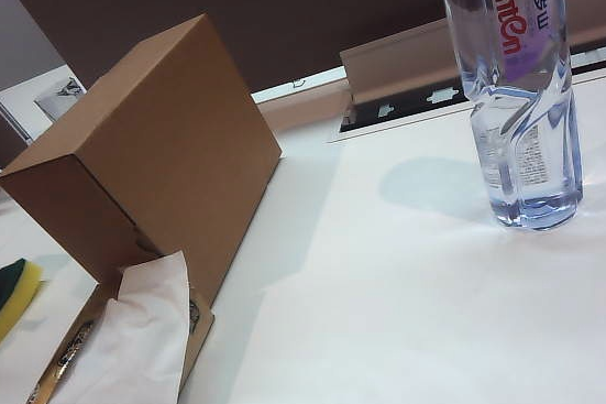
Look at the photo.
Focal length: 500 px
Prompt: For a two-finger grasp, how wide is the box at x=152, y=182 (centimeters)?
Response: 23.8 cm

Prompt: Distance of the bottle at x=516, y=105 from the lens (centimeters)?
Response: 29.7 cm

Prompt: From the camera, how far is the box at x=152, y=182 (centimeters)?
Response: 39.1 cm

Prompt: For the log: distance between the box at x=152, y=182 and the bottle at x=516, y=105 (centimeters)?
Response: 26.3 cm

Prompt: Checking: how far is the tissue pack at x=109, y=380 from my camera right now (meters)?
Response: 0.337 m

